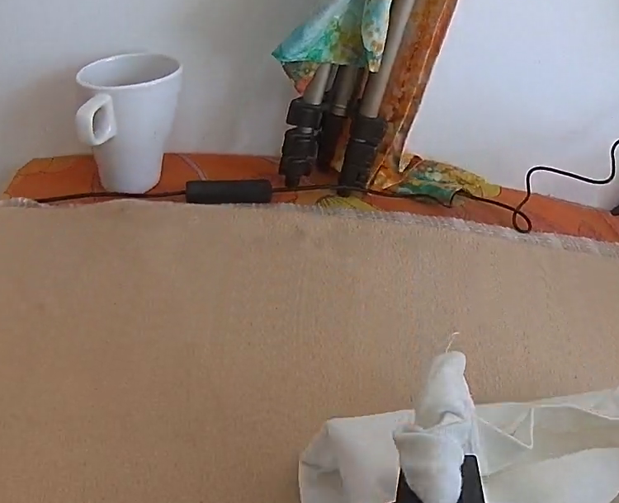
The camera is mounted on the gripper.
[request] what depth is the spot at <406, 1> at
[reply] 33.6 cm
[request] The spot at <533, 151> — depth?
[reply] 48.1 cm
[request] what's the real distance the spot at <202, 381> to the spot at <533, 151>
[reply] 40.1 cm
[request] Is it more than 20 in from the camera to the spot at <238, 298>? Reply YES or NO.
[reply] NO
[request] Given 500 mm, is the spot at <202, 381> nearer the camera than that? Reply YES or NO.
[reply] YES
